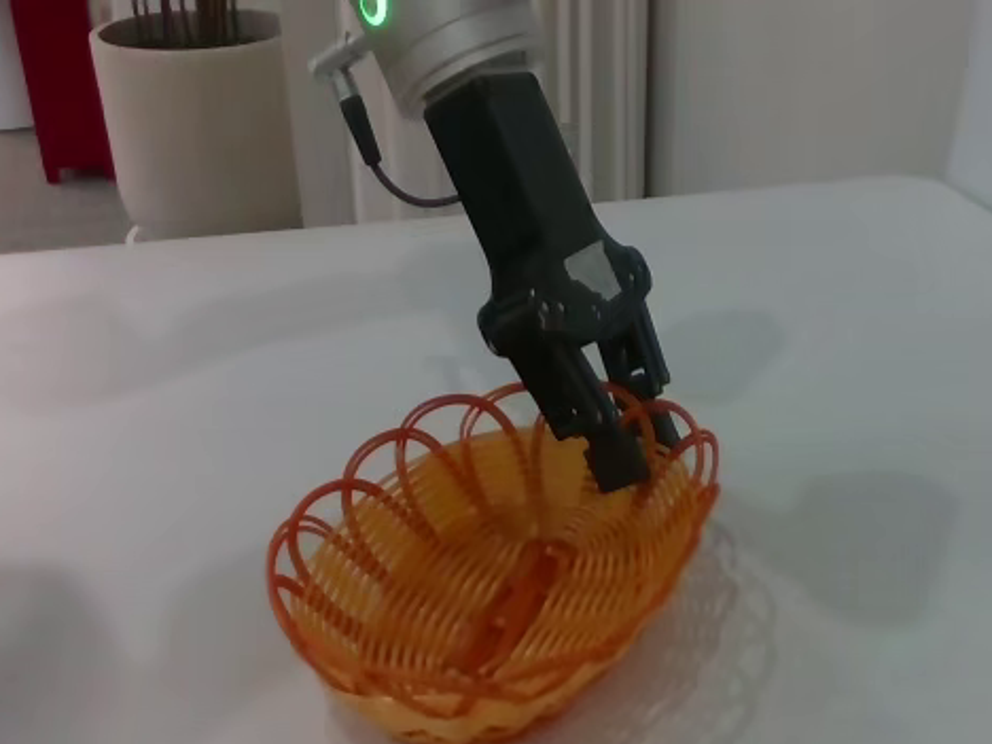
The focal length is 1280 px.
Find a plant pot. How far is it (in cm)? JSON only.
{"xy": [191, 109], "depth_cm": 179.1}
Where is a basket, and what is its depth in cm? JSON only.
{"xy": [480, 583], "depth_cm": 43.1}
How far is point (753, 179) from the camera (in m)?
1.238
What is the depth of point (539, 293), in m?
0.391
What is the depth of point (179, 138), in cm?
181.5
